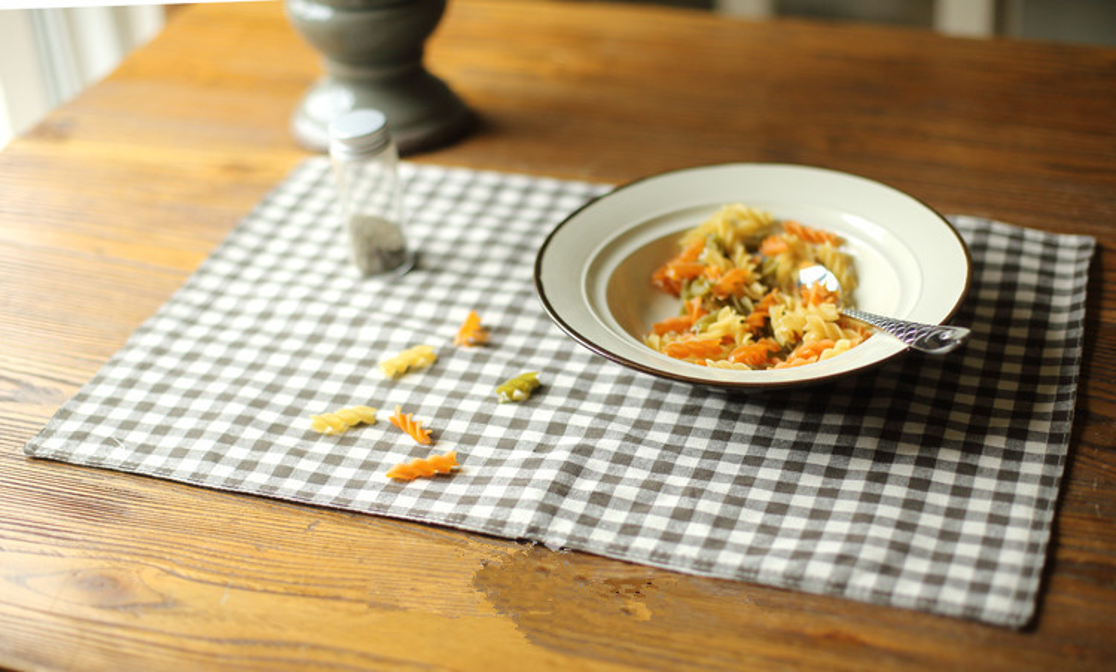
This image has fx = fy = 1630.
Which of the two, the pasta in bowl at pixel (774,196) or the glass salt shaker at pixel (369,192), is bigger when measured along its longest axis? Answer: The pasta in bowl
Hey, how wide's the yellow pasta spiral at pixel (342,420)? Answer: 1.1 centimeters
Measure how far the yellow pasta spiral at pixel (342,420) and the gingham placemat at pixel (591,418) are from each other. Answer: 12.4 centimeters
2.5 centimeters: is the glass salt shaker at pixel (369,192) wider than that? Answer: Yes
Is the yellow pasta spiral at pixel (342,420) nearer to the camera than the glass salt shaker at pixel (369,192), or the other way round? Answer: The yellow pasta spiral
Tell which of the yellow pasta spiral at pixel (342,420) and the gingham placemat is physically bigger. Answer: The gingham placemat
